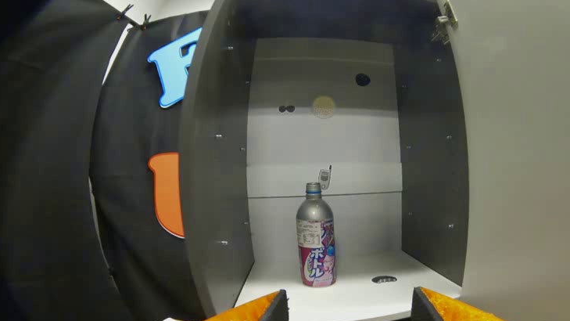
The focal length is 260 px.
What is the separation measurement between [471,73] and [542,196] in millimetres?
201

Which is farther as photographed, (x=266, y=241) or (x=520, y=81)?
(x=266, y=241)

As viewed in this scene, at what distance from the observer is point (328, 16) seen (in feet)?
1.398

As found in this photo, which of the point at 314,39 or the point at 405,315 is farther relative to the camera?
the point at 314,39

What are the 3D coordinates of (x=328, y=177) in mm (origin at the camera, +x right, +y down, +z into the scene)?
(93, 40, 524)

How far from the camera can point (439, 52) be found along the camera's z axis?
1.089 ft

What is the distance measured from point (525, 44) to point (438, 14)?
0.222 m

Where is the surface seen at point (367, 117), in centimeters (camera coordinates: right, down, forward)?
(18.3, -11.5, 53.9)

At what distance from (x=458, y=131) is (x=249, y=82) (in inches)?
17.53

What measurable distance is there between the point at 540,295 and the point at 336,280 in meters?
0.327

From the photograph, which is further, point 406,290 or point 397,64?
point 397,64

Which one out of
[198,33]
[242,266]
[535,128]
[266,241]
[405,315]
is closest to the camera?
[535,128]

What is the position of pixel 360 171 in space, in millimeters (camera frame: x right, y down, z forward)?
(163, 25, 523)

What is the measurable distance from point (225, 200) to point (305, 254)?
0.152 m

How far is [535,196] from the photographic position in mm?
144

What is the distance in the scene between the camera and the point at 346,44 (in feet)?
1.859

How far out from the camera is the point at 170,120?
760mm

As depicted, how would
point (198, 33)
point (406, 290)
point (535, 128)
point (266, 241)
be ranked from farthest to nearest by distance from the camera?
point (198, 33), point (266, 241), point (406, 290), point (535, 128)

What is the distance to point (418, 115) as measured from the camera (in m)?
0.430

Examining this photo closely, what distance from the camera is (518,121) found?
16.9 cm

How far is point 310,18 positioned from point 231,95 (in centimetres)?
24.8

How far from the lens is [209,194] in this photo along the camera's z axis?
293 mm

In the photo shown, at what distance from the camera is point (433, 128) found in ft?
1.233
